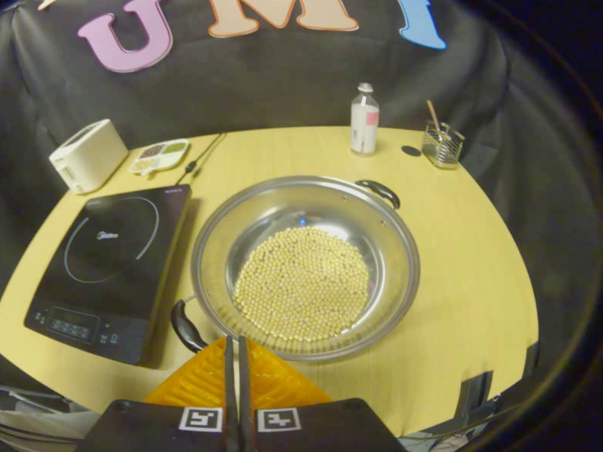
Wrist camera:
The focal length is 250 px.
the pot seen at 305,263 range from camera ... 34 cm
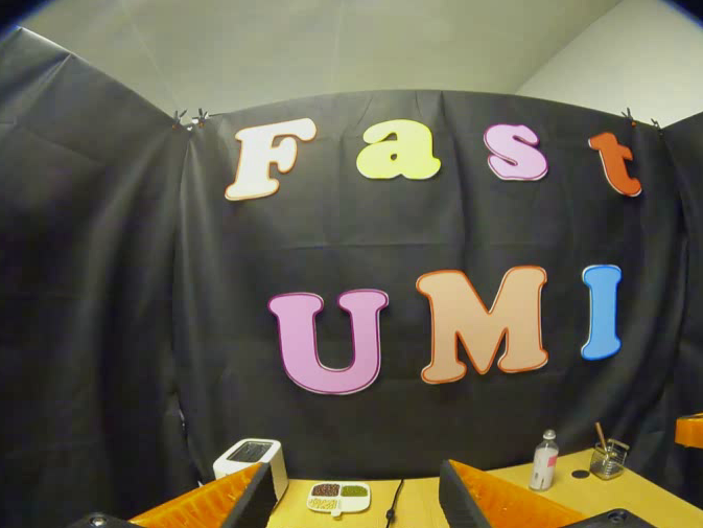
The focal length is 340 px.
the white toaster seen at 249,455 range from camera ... 63 cm
